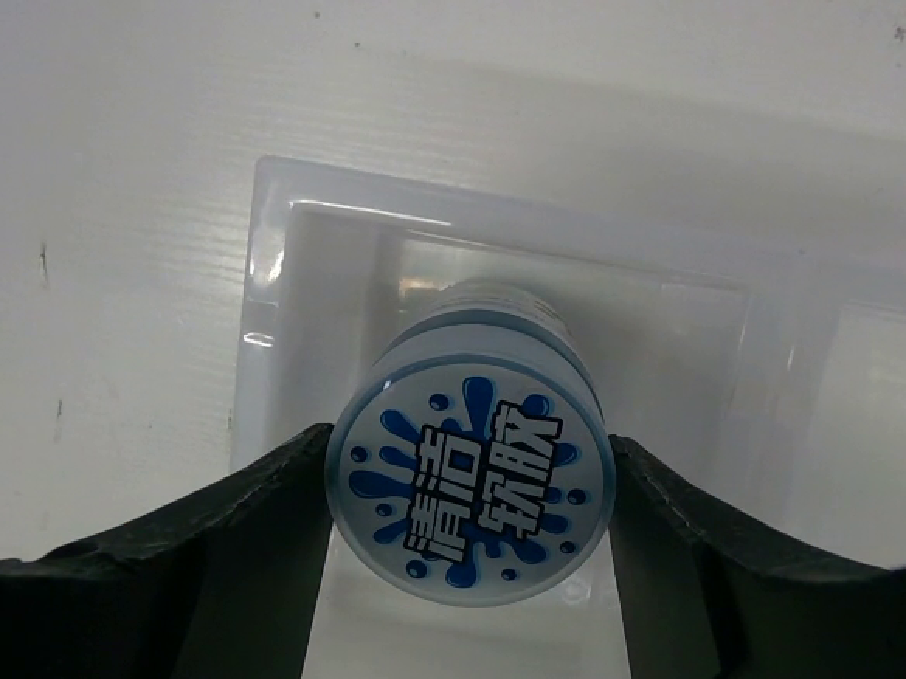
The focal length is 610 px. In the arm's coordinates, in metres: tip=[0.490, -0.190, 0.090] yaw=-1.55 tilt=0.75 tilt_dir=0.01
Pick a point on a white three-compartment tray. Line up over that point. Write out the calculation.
White three-compartment tray: pixel (809, 386)
Going straight down, the gripper lands at: (471, 445)
Gap right in the image: about 0.117 m
Gap up in the image: about 0.006 m
Image right, in the arm's axes = (cos(yaw), sin(yaw)) = (cos(-1.55), sin(-1.55)) = (0.021, -1.000)
Image up, in the arm's axes = (-sin(yaw), cos(yaw)) = (1.000, 0.021)
Move = gap right * image right + gap up * image up = 0.117 * (0.021, -1.000) + 0.006 * (1.000, 0.021) = (0.008, -0.117) m
New position = tip + move = (0.490, -0.190) + (0.008, -0.117) = (0.498, -0.307) m
Distance to move = sqrt(0.008^2 + (-0.117)^2) = 0.117 m
Already lined up (within 0.02 m)? 0.117 >= 0.02, so no
